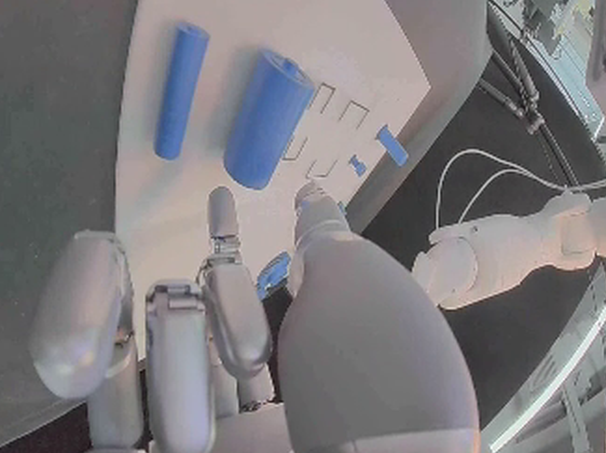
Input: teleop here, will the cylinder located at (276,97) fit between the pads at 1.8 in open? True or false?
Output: True.
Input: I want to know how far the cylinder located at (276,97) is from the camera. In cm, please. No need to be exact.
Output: It's about 12 cm away.
